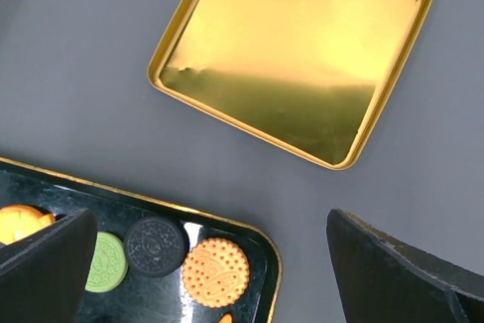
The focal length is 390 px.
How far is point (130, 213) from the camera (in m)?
0.299
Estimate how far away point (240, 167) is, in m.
0.298
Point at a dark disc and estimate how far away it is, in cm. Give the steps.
Position in the image: (157, 243)
Edges: (125, 246), (187, 246)
Apparent size = 187 - 125 = 62 px
Physical size ≈ 4.6 cm
Depth = focal length × physical size / apparent size = 390 × 4.6 / 62 = 28.9 cm
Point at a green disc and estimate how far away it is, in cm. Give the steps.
Position in the image: (108, 266)
Edges: (103, 291), (115, 237)
Apparent size = √((115 - 103)² + (291 - 237)²) = 55 px
Physical size ≈ 4.0 cm
Depth = focal length × physical size / apparent size = 390 × 4.0 / 55 = 28.4 cm
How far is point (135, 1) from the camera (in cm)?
32.6
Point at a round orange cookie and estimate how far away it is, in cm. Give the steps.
Position in the image: (216, 265)
Edges: (215, 239), (215, 307)
Apparent size = 307 - 239 = 68 px
Physical size ≈ 4.8 cm
Depth = focal length × physical size / apparent size = 390 × 4.8 / 68 = 27.5 cm
